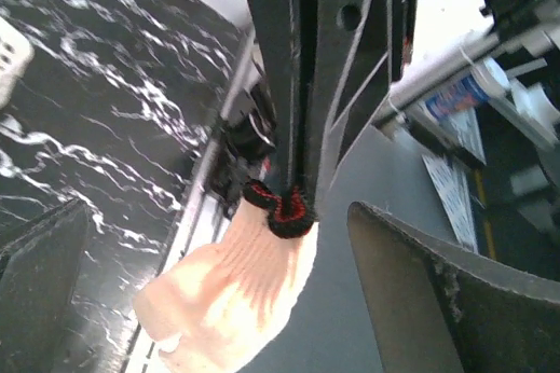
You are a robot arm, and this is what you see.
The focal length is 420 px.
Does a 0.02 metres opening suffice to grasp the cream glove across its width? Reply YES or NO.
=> NO
